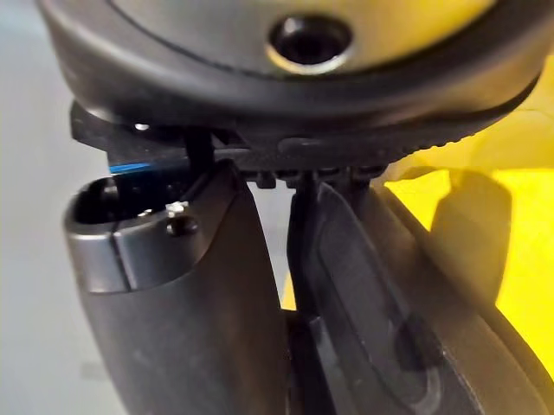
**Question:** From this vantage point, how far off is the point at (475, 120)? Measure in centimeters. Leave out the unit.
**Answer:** 6.5

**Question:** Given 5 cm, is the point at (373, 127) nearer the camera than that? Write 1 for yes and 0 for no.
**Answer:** 0

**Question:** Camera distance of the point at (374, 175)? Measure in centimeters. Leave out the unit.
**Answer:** 9.6

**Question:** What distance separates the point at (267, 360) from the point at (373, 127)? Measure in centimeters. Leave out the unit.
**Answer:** 6.8

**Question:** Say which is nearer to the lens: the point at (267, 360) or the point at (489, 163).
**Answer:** point at (267, 360)

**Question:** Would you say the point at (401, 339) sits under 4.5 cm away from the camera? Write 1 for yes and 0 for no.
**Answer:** 0

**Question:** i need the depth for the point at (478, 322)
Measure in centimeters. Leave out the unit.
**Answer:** 6.9

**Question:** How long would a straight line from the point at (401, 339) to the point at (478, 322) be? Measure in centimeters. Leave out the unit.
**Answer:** 2.2

